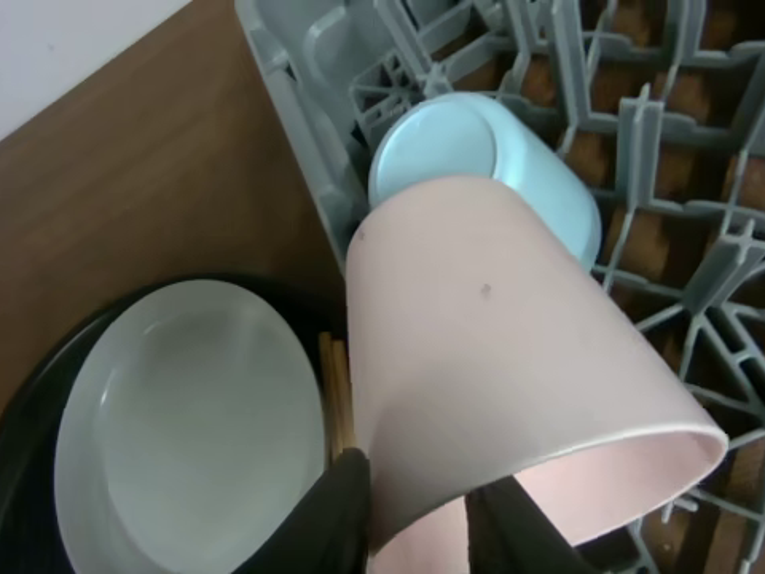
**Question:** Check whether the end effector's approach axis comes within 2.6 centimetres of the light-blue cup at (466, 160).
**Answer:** No

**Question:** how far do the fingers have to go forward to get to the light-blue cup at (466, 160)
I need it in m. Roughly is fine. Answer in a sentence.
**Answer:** The gripper's remaining advance to be level with the light-blue cup at (466, 160) is 0.10 metres.

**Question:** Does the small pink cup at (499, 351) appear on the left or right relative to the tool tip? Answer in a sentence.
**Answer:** The small pink cup at (499, 351) is positioned to the gripper's right.

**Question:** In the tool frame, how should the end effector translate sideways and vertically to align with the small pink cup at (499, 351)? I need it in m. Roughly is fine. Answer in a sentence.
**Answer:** The sideways and vertical offset from the gripper's axis to the small pink cup at (499, 351) is 0.02 metres right and 0.02 metres up.

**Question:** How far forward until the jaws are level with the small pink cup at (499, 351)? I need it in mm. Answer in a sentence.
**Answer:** The fingertips would draw even with the small pink cup at (499, 351) after a forward move of 9 millimetres.

